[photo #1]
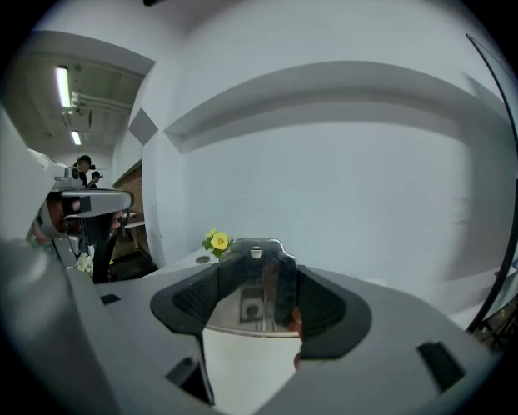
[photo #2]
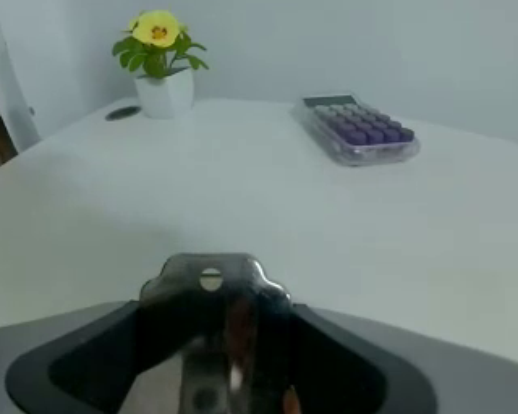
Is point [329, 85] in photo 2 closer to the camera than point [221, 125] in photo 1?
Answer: yes
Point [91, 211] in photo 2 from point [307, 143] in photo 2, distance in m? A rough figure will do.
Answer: approximately 0.23 m
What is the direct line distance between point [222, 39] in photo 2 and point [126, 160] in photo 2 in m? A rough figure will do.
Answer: approximately 0.36 m
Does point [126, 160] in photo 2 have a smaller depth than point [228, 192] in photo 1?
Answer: yes
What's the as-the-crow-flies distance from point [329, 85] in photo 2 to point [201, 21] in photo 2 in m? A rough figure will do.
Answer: approximately 0.30 m
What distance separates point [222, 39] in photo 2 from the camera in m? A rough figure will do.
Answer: approximately 0.43 m
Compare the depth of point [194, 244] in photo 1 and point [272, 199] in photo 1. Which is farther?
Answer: point [194, 244] in photo 1
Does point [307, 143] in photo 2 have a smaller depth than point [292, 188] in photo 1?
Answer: yes
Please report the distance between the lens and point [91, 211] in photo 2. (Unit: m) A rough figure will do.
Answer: approximately 0.19 m
